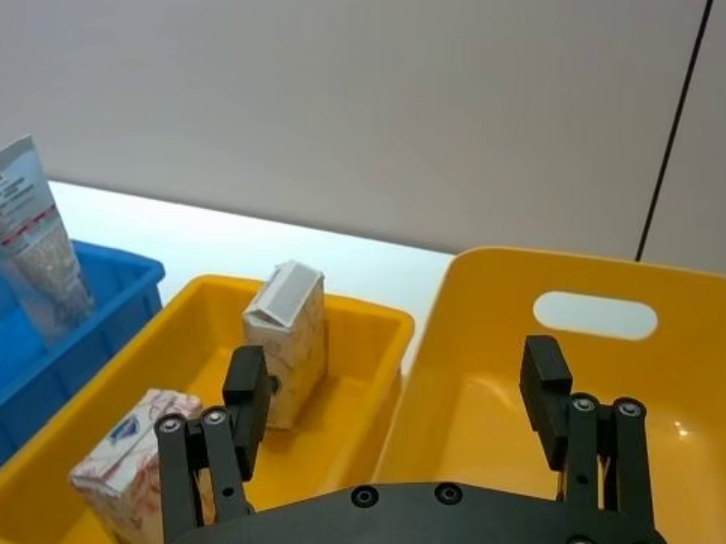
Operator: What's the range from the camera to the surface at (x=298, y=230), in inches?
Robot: 26.9in
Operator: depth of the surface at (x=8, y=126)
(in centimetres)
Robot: 76.7cm
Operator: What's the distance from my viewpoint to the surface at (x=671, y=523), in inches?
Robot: 14.2in
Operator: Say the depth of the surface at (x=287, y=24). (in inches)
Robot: 22.2in
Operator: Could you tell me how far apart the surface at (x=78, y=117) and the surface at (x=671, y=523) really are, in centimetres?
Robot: 73.2cm
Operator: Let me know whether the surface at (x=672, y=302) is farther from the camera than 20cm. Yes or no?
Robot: yes
